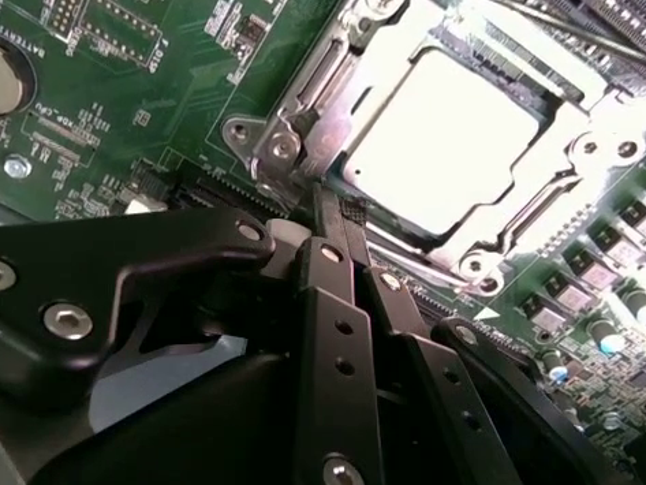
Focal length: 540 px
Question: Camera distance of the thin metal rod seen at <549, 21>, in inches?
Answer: Estimated at 5.4 inches.

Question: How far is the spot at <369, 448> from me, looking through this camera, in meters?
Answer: Close to 0.070 meters.

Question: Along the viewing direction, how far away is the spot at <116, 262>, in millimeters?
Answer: I'd estimate 83 millimeters.

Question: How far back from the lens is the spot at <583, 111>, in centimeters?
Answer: About 14.6 centimeters.

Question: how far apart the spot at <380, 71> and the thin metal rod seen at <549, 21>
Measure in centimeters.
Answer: My estimate is 4.4 centimeters.

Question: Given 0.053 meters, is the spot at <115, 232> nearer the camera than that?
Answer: No

